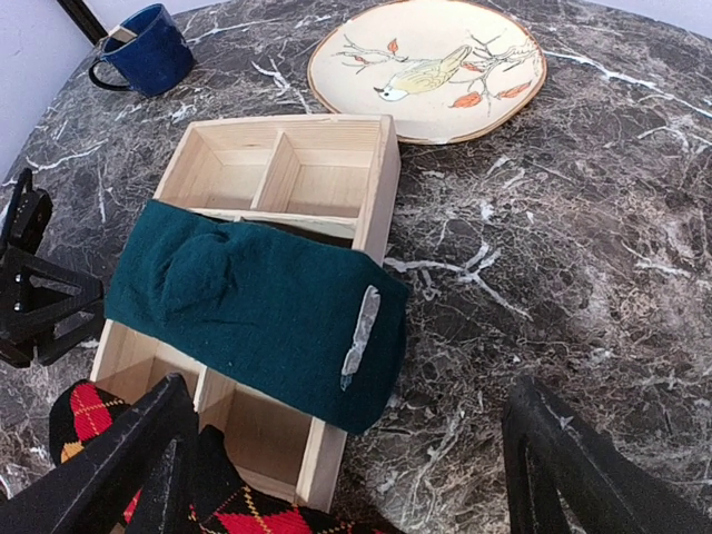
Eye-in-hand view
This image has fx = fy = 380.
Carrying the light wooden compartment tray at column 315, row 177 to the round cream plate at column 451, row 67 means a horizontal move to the right in the frame.
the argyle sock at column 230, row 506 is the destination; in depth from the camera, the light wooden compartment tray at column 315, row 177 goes closer
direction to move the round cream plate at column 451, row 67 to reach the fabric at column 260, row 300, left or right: left
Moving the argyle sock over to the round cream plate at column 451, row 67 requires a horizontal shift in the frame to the right.
